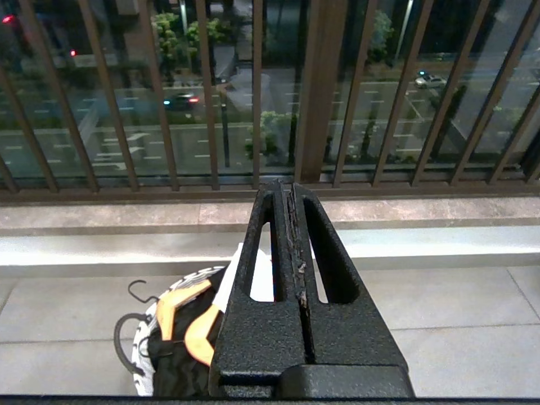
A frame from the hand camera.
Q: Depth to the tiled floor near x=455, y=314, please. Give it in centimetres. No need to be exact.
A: 122 cm.
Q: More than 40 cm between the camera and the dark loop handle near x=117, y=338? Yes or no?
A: Yes.
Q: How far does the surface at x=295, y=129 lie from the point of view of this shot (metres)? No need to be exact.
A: 1.06 m.
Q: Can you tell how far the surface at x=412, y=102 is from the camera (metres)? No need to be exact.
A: 1.00 m.
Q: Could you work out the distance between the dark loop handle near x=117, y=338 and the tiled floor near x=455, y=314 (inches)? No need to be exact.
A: 41 in.
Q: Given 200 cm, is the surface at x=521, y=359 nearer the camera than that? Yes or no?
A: Yes.
